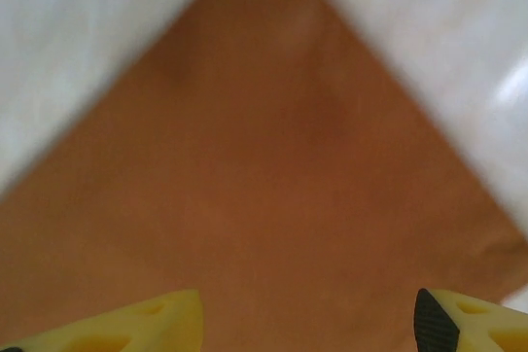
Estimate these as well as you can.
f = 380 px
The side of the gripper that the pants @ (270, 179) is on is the left.
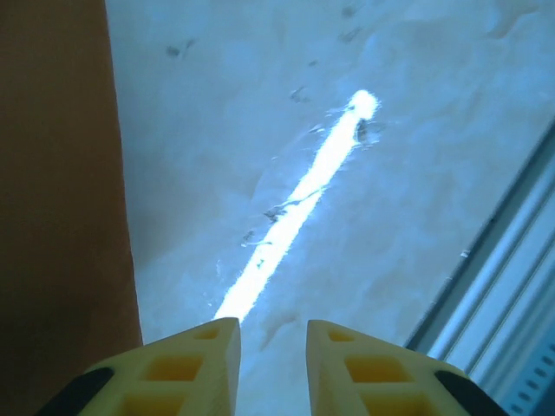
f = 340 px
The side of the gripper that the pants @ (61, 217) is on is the left.
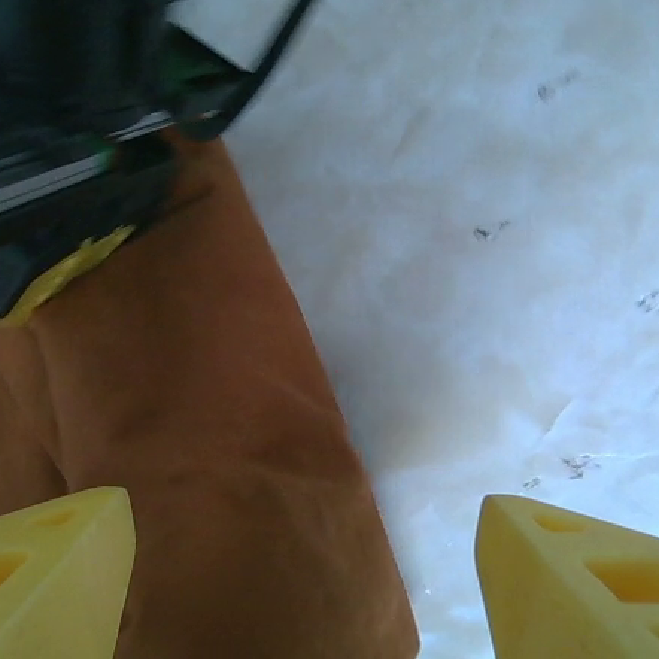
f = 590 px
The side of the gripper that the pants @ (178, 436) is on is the left.
